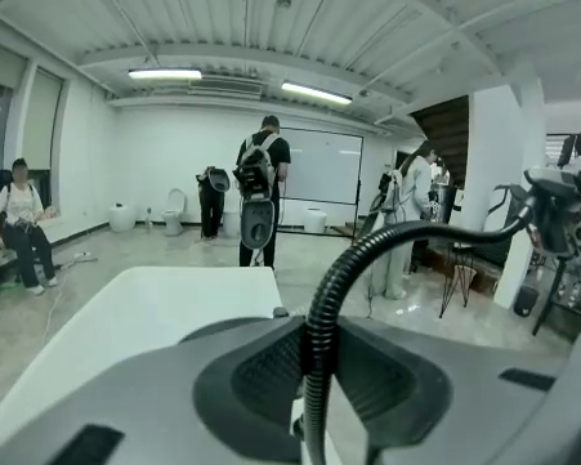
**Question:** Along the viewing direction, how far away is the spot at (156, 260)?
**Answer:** 2.28 metres

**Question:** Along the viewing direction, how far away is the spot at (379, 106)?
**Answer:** 3.11 metres

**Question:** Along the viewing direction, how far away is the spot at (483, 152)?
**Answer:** 1.67 metres

